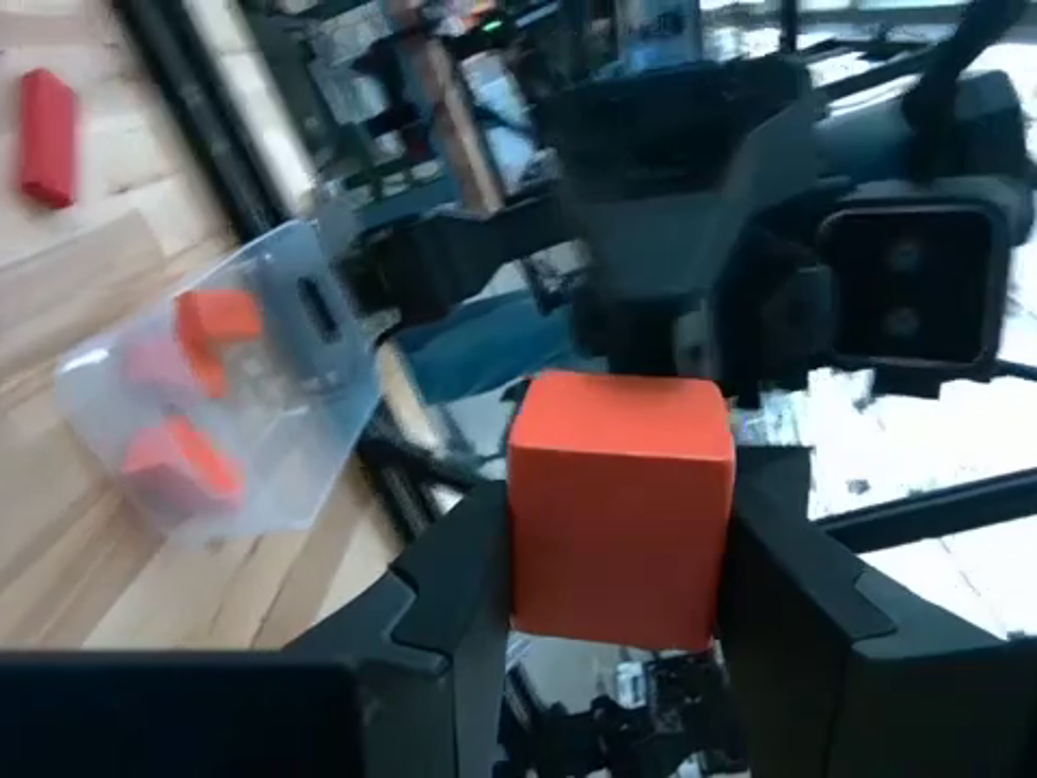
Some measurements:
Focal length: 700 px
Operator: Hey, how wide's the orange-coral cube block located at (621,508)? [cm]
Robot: 2.9 centimetres
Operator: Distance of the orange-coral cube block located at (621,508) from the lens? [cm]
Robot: 9.2 centimetres
